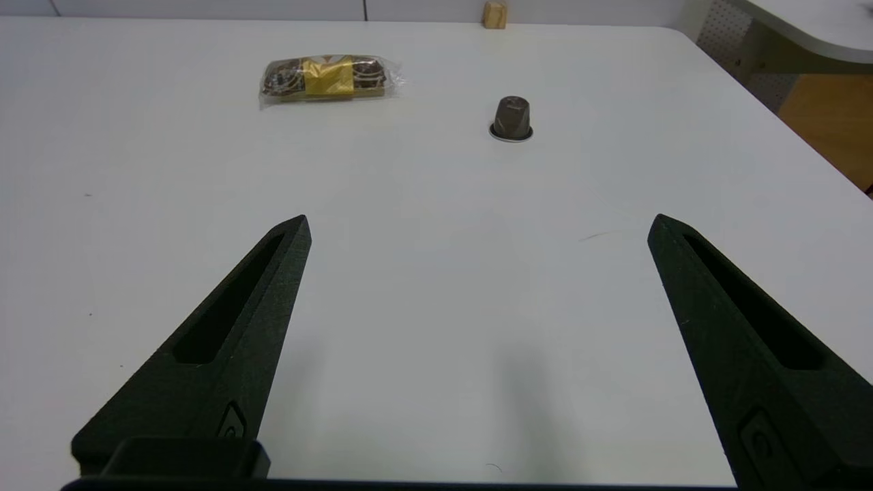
Q: Tap the small brown capsule at (511, 119) on its left side, camera view. Does the small brown capsule at (511, 119) end up closer or farther, relative to the wrapped brown-gold snack?
A: farther
Q: In a copy of this image mirrored top-to-bottom, is the wrapped brown-gold snack to the right or left of the small brown capsule at (511, 119)?
A: left
